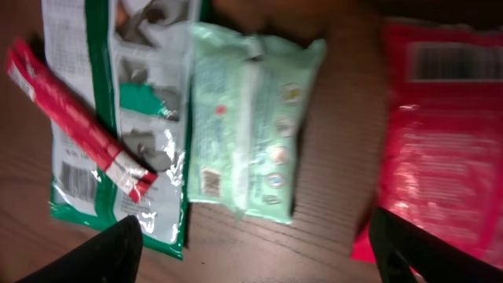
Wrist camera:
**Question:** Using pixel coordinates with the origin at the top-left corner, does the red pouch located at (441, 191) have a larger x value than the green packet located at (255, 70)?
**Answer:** yes

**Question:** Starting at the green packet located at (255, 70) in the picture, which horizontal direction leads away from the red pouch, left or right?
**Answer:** left

